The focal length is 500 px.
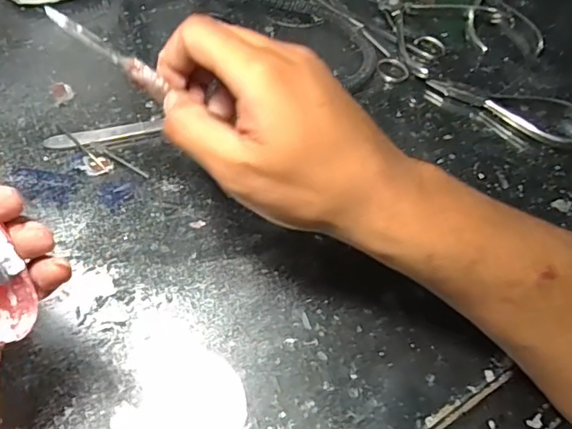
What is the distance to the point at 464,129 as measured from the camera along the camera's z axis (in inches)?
15.19

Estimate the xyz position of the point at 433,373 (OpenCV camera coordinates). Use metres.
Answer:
(0.081, 0.086, 0.281)

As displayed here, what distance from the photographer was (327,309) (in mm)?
296

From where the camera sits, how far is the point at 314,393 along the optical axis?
269 millimetres

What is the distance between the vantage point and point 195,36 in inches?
8.87

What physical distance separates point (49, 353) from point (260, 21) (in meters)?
0.327

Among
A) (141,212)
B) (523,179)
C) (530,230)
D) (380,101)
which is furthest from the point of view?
(380,101)

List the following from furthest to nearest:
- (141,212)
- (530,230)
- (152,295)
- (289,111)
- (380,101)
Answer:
(380,101) > (141,212) > (152,295) > (530,230) > (289,111)

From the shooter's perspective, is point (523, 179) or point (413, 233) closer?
point (413, 233)

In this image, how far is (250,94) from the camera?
8.46 inches

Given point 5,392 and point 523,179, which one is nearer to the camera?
point 5,392

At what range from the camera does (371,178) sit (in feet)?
0.741

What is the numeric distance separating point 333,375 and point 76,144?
0.235m

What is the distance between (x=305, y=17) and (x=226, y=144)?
0.921 feet

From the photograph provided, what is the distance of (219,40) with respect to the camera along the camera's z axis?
220 mm

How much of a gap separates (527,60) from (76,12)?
410mm

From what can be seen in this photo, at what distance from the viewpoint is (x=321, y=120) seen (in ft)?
0.717

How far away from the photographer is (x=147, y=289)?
29.4 centimetres

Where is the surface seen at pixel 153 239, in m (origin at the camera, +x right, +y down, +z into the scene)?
(-0.084, 0.015, 0.314)

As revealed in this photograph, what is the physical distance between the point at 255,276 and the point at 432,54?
266mm

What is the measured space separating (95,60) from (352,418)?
33.4cm

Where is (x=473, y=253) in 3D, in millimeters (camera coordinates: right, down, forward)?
(83, 17, 224)

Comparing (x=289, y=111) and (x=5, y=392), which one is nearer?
(x=289, y=111)
